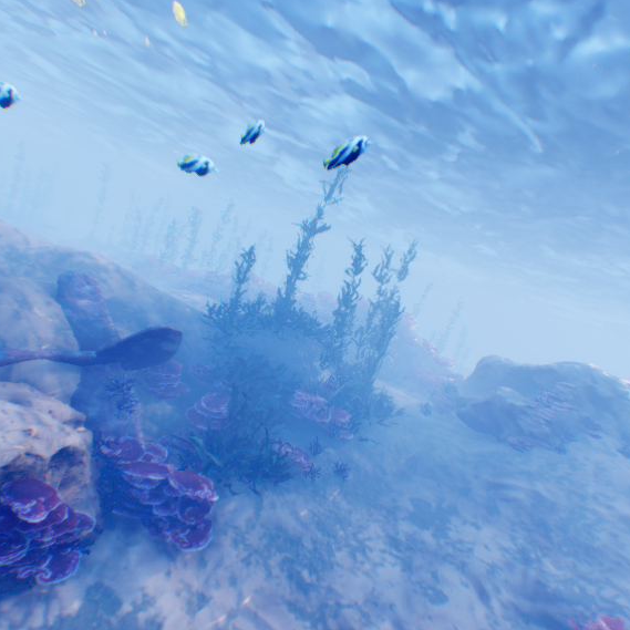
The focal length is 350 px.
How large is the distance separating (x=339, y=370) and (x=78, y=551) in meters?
12.2

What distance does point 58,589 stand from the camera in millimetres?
5373

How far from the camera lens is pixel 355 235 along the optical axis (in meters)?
51.8

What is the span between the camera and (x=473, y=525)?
9037 millimetres

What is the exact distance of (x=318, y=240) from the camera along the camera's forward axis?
7445 centimetres

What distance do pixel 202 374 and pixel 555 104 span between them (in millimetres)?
15022

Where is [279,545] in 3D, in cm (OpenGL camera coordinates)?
(-77, -507, -760)

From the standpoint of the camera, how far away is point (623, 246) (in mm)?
21541

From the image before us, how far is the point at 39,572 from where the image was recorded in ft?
16.0

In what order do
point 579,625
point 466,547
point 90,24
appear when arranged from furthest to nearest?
1. point 90,24
2. point 466,547
3. point 579,625

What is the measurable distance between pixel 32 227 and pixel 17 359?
3954cm

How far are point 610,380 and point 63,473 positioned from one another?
1690 cm

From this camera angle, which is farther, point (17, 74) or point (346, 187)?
point (17, 74)

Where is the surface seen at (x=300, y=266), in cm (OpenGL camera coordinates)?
(-55, 193, -1435)

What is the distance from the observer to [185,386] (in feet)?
34.8

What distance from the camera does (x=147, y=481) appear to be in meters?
6.83

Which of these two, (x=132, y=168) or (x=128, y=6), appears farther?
(x=132, y=168)

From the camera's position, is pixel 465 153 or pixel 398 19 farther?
pixel 465 153

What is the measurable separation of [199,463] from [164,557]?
230 cm

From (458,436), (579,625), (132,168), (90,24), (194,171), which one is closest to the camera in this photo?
(194,171)

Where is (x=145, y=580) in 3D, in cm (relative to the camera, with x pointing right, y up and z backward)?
(-292, -461, -604)

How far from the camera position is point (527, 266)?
34413 millimetres

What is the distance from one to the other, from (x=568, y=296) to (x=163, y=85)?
148 ft
